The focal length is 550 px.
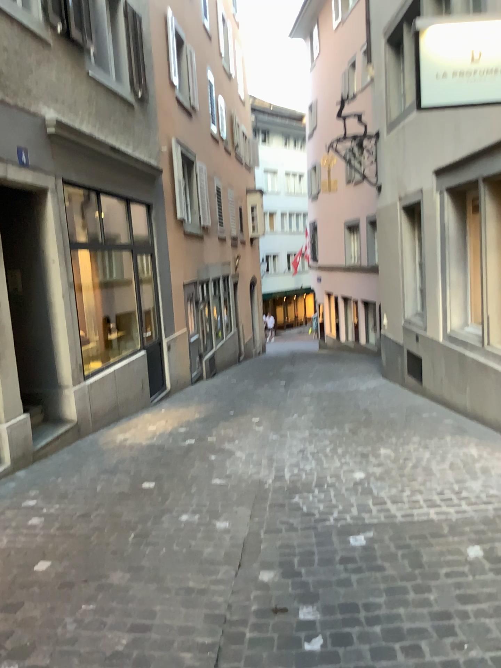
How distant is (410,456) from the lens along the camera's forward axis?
14.3ft

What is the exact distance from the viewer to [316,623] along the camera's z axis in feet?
7.37

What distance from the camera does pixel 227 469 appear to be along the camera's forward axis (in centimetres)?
437

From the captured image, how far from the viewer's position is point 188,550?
296 cm

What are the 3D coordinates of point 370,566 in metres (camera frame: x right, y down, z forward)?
(0.58, 1.16, 2.66)

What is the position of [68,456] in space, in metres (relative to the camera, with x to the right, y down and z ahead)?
(-1.62, 1.16, 4.92)

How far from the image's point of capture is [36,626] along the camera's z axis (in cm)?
230

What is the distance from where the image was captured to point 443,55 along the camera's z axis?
376 cm

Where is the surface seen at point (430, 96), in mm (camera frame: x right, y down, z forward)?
(1285, -1632, 3918)

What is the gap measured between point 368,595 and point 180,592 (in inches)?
33.4

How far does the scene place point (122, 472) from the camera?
172 inches

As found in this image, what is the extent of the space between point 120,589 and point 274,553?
2.61ft

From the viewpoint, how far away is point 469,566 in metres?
2.59

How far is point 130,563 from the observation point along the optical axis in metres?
2.84

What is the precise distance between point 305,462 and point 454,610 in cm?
226
